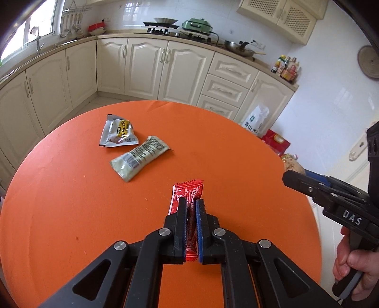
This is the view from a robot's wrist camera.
Measured in 3D, the distance from the red wrapper located at <188, 192> to the silver-and-yellow wrapper located at <118, 133> is 15 centimetres.
From the lens, the pale green wrapper located at <140, 157> is about 19 centimetres away.
The camera is separated from the red wrapper located at <188, 192> by 14 centimetres.
The nearer to the camera, of the silver-and-yellow wrapper located at <118, 133> and the spot at pixel <280, 176>, is the silver-and-yellow wrapper located at <118, 133>.
The spot at pixel <269, 179> lies at roughly 24 centimetres from the camera.
